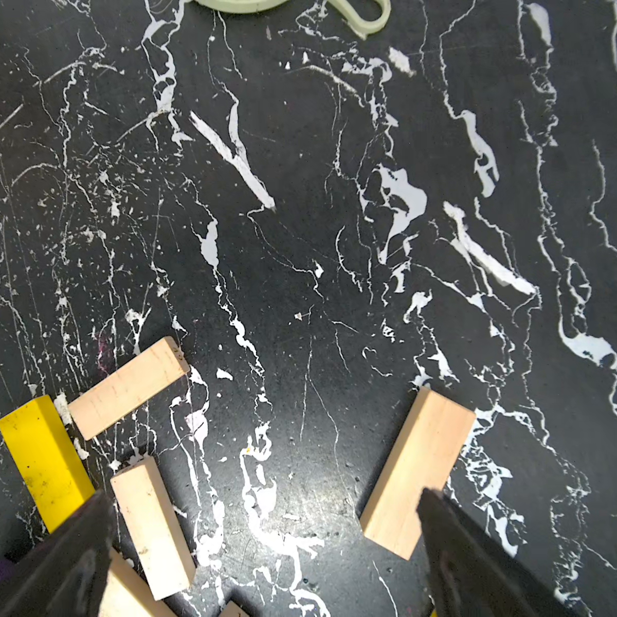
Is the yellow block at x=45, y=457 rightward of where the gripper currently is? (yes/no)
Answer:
no
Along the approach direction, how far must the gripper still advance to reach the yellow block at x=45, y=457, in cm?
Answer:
approximately 9.4 cm
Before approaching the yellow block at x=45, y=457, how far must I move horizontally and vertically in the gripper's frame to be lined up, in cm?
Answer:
14.3 cm to the left / 8.6 cm down
